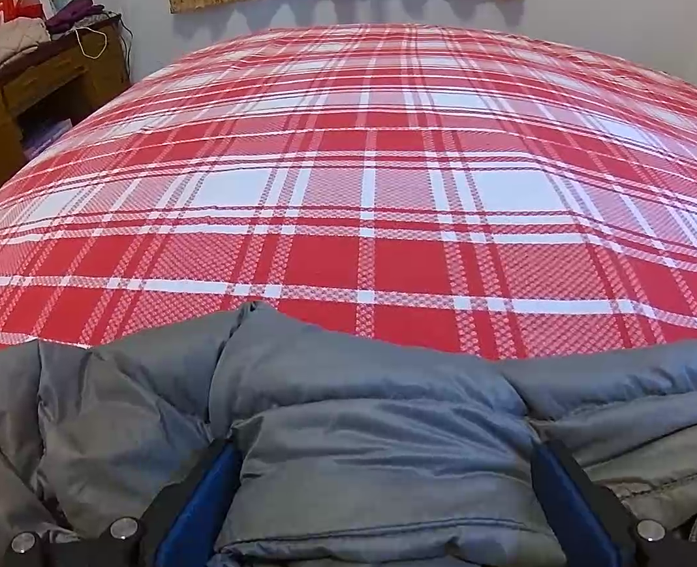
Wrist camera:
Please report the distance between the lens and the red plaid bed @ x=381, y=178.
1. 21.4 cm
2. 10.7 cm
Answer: 1.
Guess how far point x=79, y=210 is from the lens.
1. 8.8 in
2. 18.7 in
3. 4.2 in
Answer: 1.
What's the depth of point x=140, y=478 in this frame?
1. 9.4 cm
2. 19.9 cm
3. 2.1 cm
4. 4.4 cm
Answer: 1.
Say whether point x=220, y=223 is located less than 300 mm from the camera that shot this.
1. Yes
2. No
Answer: 1.
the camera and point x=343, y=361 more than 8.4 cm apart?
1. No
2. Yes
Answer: 2.
